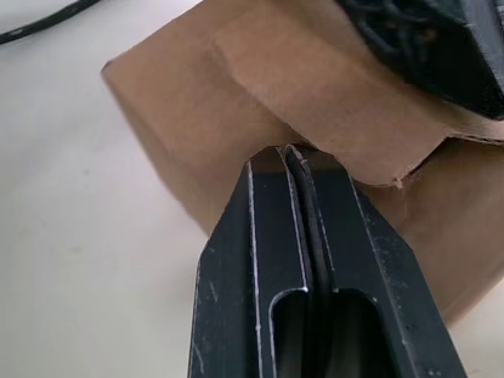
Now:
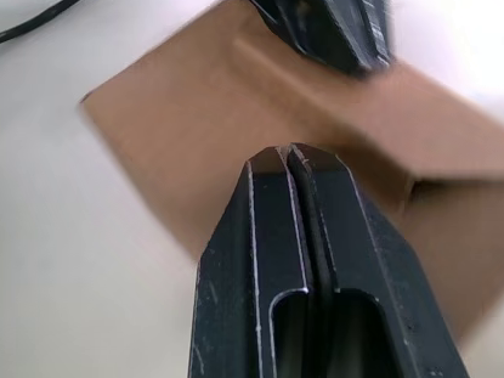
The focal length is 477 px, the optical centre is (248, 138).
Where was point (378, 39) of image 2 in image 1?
moved
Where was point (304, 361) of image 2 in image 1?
on the gripper
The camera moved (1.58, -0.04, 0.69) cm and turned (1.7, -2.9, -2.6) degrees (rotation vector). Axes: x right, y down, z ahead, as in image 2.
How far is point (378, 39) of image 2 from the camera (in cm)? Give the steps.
Same point in image 1: it moved, so can't triangulate
Depth by eye ≈ 10.6 cm
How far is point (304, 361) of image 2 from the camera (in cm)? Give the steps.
Same point in image 1: it moves with the camera, so can't triangulate
Depth by eye ≈ 6.3 cm
